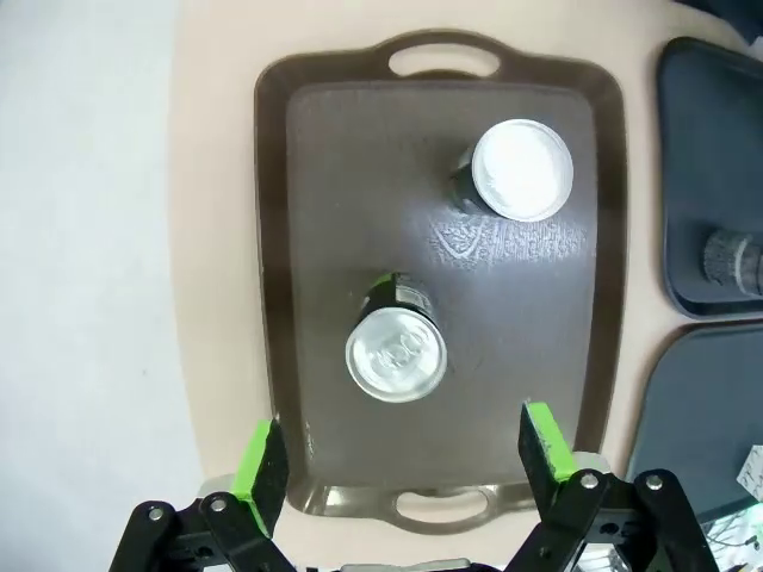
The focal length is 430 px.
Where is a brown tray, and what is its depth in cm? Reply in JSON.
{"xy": [361, 143], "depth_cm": 30.9}
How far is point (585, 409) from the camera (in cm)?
35.6
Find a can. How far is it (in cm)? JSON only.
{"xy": [396, 352], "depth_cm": 22.5}
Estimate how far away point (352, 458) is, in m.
0.374
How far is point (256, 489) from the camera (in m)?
0.102
